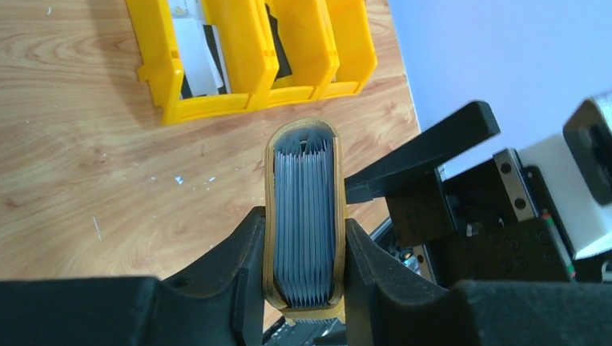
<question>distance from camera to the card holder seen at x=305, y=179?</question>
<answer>about 0.127 m</answer>
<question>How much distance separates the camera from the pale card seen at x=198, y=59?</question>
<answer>about 0.400 m</answer>
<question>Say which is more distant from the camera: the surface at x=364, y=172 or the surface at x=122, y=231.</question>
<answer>the surface at x=122, y=231</answer>
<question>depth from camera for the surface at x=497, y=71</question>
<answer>about 0.770 m</answer>
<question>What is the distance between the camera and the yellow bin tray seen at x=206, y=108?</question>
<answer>about 0.373 m</answer>
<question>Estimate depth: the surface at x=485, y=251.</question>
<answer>about 0.190 m</answer>
